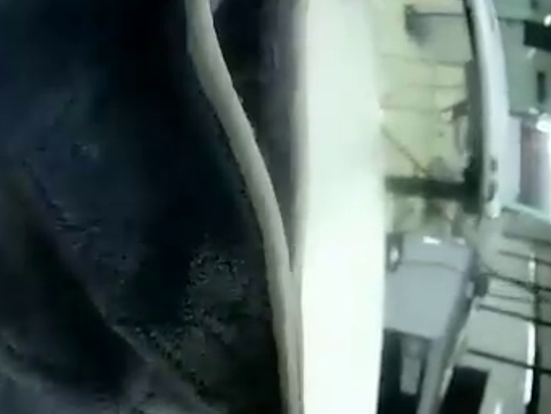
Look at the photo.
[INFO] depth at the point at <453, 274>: 1.93 m
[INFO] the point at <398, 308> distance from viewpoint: 1.92 m
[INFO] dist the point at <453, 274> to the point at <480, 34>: 2.02 m
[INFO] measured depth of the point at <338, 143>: 0.29 m
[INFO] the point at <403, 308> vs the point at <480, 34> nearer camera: The point at <480, 34>
